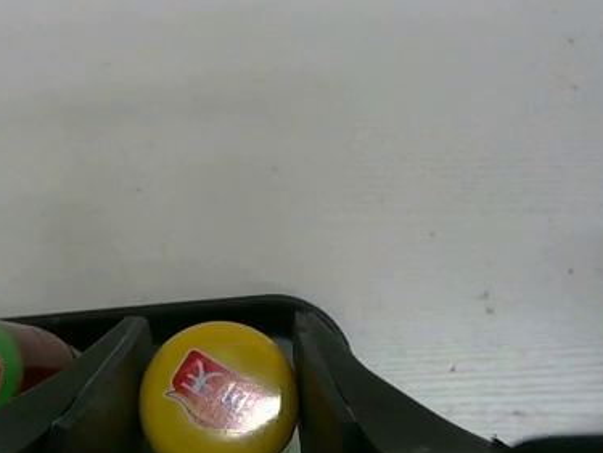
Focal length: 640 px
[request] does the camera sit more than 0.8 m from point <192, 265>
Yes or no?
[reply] No.
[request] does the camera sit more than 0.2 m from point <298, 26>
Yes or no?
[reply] Yes.
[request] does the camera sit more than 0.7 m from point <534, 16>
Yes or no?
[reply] No.
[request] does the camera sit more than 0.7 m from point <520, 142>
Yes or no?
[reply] No.
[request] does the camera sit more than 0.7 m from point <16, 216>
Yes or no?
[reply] No.
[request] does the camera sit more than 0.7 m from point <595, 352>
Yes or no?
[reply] No.
